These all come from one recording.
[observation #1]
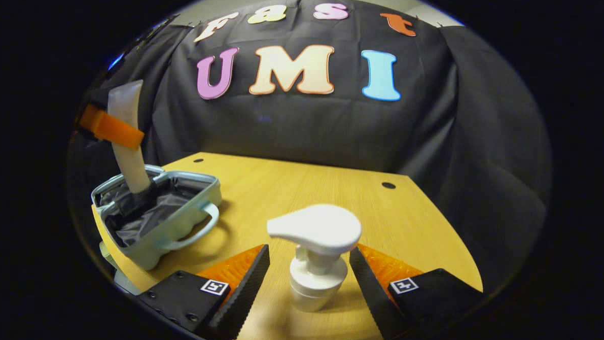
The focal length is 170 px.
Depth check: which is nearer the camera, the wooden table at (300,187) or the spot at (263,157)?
The wooden table at (300,187)

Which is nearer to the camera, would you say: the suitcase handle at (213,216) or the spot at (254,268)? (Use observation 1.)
The spot at (254,268)

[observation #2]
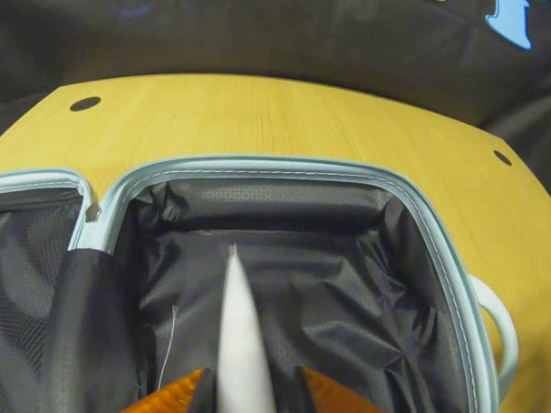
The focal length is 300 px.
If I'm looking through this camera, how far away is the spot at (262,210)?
8.7 in

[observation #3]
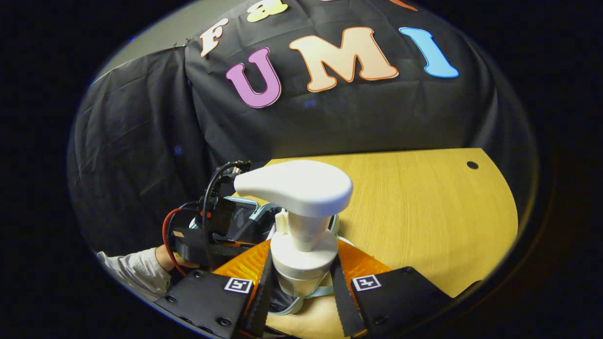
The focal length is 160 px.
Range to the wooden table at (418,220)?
11.5 in

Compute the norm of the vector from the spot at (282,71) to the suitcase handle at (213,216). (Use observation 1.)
28.3 in

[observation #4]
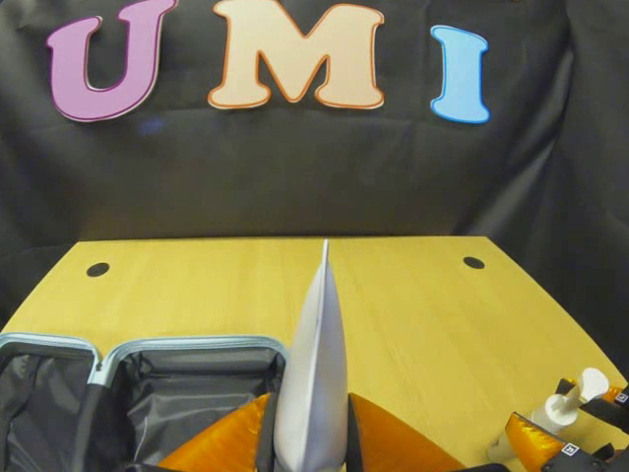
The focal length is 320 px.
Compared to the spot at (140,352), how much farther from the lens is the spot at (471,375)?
2.3 in

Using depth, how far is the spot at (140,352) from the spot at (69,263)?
18.1 in

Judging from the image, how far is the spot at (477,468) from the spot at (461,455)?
12.8 in

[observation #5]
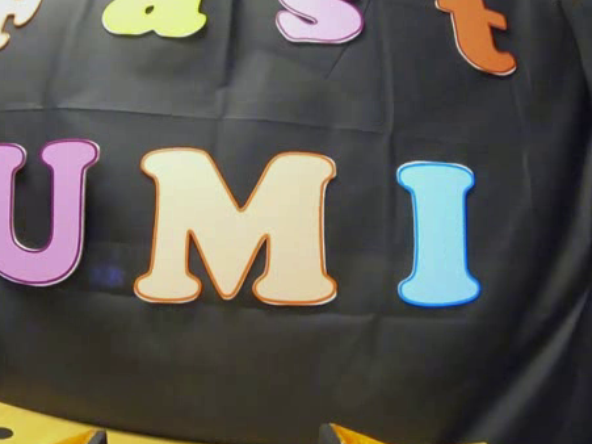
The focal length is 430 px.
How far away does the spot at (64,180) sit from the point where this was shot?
29.2 in

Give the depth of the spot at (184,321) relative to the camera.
29.8 in

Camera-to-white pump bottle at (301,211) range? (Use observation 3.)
2.7 in

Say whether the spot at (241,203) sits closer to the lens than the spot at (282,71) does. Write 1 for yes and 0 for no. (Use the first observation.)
1

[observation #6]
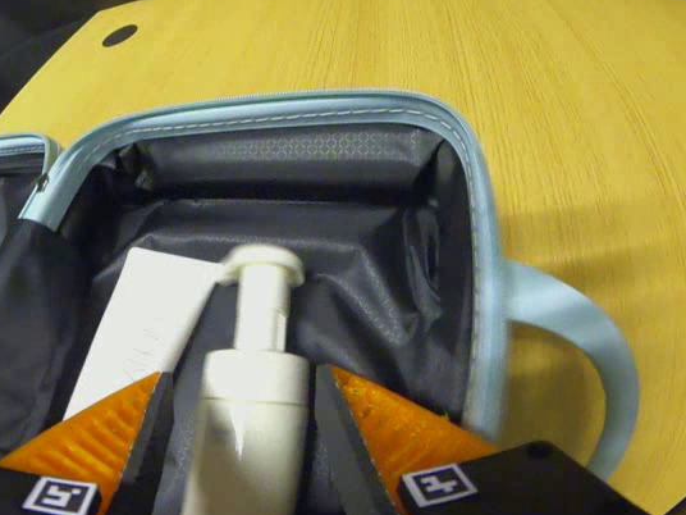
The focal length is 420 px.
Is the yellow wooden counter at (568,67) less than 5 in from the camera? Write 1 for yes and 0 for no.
0

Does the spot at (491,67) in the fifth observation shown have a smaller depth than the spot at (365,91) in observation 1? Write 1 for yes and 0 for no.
0

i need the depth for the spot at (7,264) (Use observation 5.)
28.1 in

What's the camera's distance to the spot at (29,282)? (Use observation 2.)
5.5 in

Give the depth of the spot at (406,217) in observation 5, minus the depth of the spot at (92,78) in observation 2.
15.2 in

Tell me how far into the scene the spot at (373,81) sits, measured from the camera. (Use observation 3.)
19.2 in

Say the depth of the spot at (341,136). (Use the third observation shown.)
26.7 in

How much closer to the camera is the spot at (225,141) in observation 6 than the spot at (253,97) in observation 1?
19.3 in

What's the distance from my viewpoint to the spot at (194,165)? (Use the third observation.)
34.5 in

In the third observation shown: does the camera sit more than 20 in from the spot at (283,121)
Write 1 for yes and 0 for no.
1

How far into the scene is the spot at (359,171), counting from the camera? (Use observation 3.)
22.1 in

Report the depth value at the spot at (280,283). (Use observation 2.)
8.3 in

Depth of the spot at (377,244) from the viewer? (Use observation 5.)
32.7 in

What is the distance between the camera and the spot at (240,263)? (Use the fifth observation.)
30.8 in

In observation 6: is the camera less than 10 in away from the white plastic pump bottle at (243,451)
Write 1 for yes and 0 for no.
1

